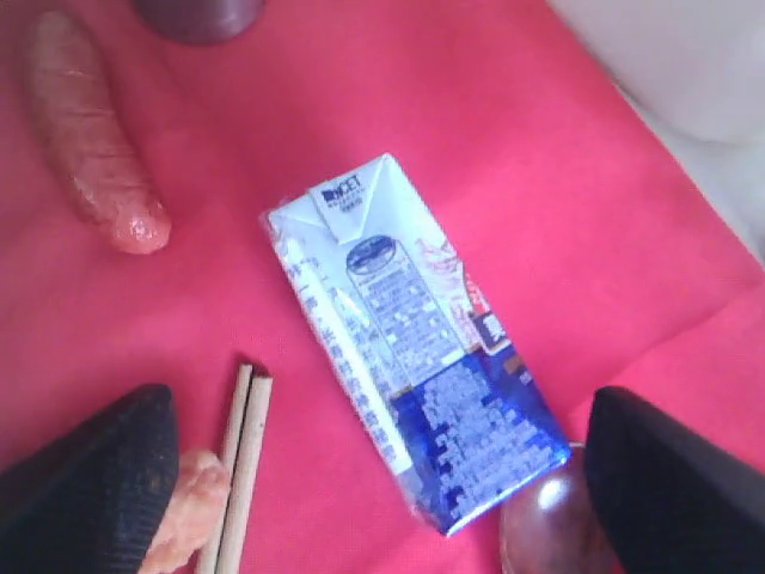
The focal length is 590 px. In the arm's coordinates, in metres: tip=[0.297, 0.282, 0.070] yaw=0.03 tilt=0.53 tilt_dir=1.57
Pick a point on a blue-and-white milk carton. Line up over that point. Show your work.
Blue-and-white milk carton: pixel (407, 336)
Going straight down, the gripper lands at: (379, 414)
Gap right in the image ≈ 0.007 m
Gap up in the image ≈ 0.022 m
Image right, in the arm's axes = (cos(yaw), sin(yaw)) = (cos(0.03), sin(0.03)) = (1.000, 0.030)
Image up, in the arm's axes = (-sin(yaw), cos(yaw)) = (-0.030, 1.000)
Move = gap right · image right + gap up · image up = 0.007 · (1.000, 0.030) + 0.022 · (-0.030, 1.000) = (0.006, 0.022) m
Goal = tip + move = (0.297, 0.282) + (0.006, 0.022) = (0.303, 0.304) m
Length of the move = √(0.006² + 0.022²) = 0.023 m
Lined up already (within 0.02 m)? 0.023 ≥ 0.02, so no
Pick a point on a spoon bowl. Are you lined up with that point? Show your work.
Spoon bowl: pixel (556, 531)
Going straight down, the gripper lands at: (379, 414)
Gap right in the image ≈ 0.059 m
Gap up in the image ≈ -0.038 m
Image right, in the arm's axes = (cos(yaw), sin(yaw)) = (cos(0.03), sin(0.03)) = (1.000, 0.030)
Image up, in the arm's axes = (-sin(yaw), cos(yaw)) = (-0.030, 1.000)
Move = gap right · image right + gap up · image up = 0.059 · (1.000, 0.030) + (-0.038) · (-0.030, 1.000) = (0.060, -0.036) m
Goal = tip + move = (0.297, 0.282) + (0.060, -0.036) = (0.357, 0.246) m
Length of the move = √(0.060² + (-0.036)²) = 0.070 m
Lined up (within 0.02 m)? 0.070 ≥ 0.02, so no
